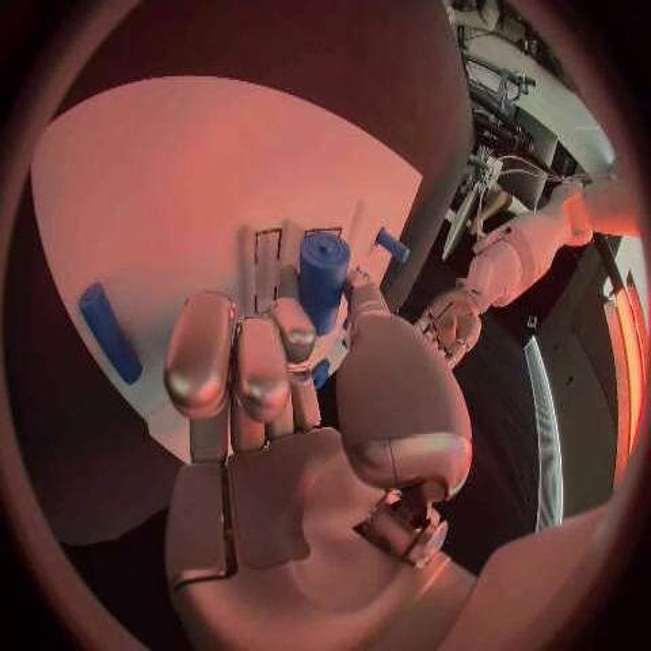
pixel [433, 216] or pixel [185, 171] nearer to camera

pixel [185, 171]

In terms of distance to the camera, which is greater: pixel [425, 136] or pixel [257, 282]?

pixel [425, 136]

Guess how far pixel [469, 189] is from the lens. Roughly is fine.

101 cm

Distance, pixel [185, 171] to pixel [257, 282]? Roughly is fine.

7 cm

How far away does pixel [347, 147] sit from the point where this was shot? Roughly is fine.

12 cm

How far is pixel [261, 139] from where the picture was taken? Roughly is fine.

8 cm

